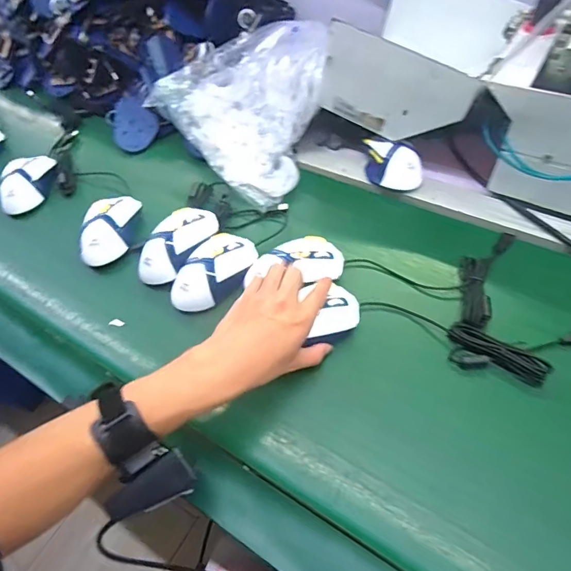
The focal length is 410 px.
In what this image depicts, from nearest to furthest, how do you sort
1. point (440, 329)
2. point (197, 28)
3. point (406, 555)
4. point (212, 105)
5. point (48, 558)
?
point (406, 555) < point (440, 329) < point (212, 105) < point (197, 28) < point (48, 558)

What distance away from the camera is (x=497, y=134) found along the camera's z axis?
0.52 metres

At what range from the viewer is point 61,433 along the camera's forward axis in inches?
12.20

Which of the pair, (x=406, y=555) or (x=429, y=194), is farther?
(x=429, y=194)

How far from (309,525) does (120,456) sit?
0.547 feet

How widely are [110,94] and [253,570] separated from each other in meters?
0.85

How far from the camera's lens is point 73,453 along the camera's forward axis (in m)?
0.30

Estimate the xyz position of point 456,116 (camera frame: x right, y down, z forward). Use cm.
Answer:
(21.9, -21.6, 51.8)

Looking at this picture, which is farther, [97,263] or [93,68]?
[93,68]

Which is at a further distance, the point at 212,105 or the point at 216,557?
the point at 212,105

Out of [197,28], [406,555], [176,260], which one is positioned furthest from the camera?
[197,28]

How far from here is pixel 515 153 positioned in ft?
1.63

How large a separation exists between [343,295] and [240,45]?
1.682ft

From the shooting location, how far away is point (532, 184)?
0.52 meters

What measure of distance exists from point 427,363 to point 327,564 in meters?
0.21

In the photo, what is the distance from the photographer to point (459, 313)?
1.493ft

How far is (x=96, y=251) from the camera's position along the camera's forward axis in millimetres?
545

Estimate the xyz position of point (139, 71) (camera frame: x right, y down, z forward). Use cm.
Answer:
(-26.7, -39.1, 74.2)

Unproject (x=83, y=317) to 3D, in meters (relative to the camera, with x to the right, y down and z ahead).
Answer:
(-0.257, 0.040, 0.516)

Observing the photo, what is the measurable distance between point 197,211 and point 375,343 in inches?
11.49

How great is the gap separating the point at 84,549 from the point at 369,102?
4.021 feet

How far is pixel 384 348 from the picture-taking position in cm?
44.5

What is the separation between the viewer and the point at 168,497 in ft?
1.07
